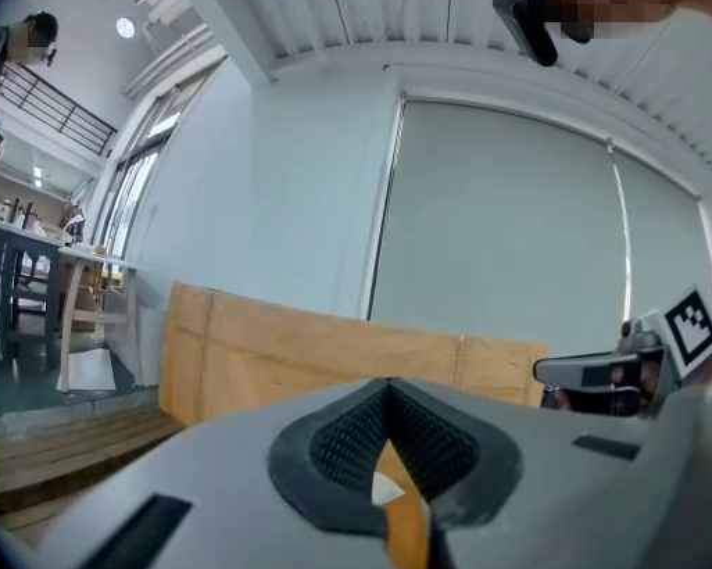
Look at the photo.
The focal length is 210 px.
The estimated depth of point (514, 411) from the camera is 5.9 centimeters.
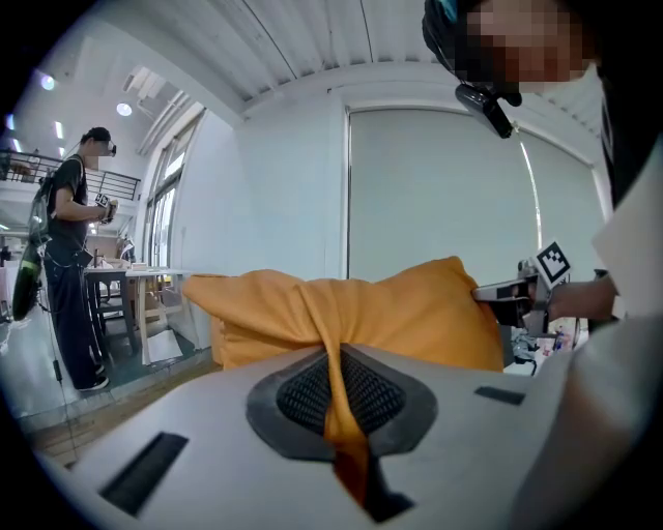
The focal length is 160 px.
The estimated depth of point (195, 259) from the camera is 139.6 centimeters.
